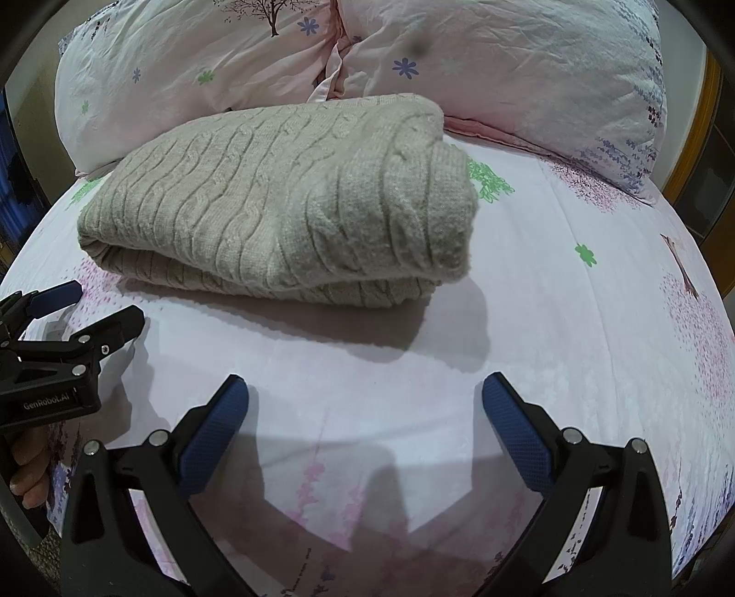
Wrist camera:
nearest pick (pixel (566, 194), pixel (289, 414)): Pixel (289, 414).
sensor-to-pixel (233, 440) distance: 10.3cm.
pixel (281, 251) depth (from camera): 9.5cm.
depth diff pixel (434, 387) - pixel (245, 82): -11.4cm.
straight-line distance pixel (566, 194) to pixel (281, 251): 26.8cm.
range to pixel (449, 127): 26.2cm.
